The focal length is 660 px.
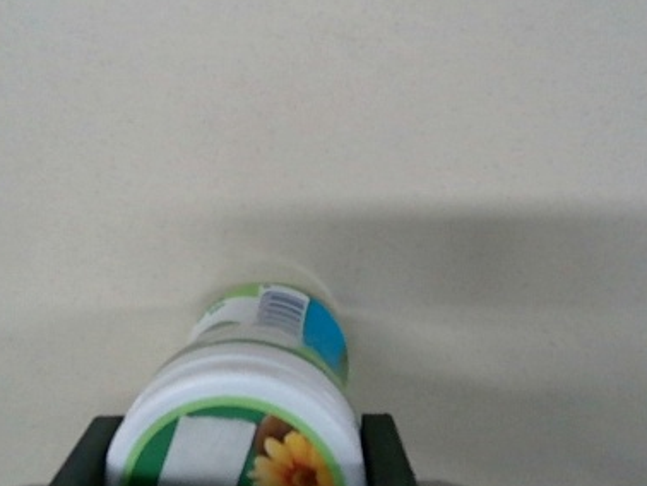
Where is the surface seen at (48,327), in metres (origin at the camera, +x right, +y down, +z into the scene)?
(-0.092, 0.028, 0.217)

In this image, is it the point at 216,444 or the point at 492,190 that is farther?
the point at 492,190

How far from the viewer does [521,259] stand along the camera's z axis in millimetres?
208

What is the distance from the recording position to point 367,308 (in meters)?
0.213

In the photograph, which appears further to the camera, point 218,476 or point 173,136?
point 173,136

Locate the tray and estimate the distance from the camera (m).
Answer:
(279, 24), 0.195 m

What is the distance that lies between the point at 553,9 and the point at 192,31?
107 millimetres

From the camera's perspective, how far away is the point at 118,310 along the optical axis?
215 mm

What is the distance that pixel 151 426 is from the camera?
132 millimetres

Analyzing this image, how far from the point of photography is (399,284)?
0.211 meters

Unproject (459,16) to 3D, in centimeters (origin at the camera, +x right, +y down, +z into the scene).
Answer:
(4.0, -6.7, 19.4)

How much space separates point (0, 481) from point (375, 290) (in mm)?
149

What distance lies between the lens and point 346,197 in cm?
20.6

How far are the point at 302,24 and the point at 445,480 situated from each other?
0.507 ft

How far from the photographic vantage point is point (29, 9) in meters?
0.196

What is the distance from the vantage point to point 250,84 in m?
0.199

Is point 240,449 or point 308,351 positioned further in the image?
point 308,351

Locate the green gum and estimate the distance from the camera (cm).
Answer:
(238, 483), 13.4 cm

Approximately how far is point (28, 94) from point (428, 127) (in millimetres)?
126
